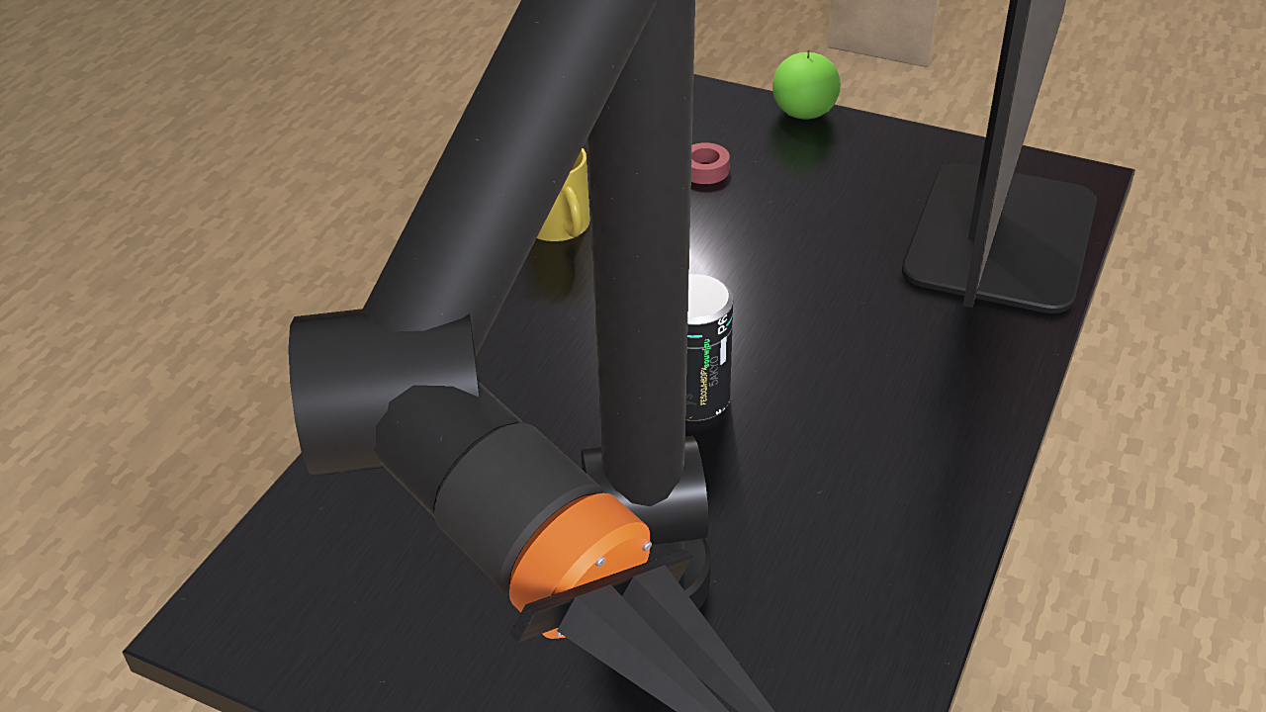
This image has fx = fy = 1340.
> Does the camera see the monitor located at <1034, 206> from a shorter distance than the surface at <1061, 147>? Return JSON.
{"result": true}
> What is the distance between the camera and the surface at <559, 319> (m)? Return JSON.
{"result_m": 1.32}
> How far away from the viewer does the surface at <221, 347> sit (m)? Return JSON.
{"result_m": 2.38}
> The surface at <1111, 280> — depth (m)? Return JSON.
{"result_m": 2.45}
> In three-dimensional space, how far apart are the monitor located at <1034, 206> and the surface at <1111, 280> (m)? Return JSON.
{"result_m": 1.13}
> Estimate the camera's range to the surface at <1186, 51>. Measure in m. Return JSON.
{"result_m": 3.05}
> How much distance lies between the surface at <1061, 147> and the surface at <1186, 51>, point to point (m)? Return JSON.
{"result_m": 0.53}
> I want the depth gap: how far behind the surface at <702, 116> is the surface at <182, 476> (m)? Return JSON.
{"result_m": 0.56}
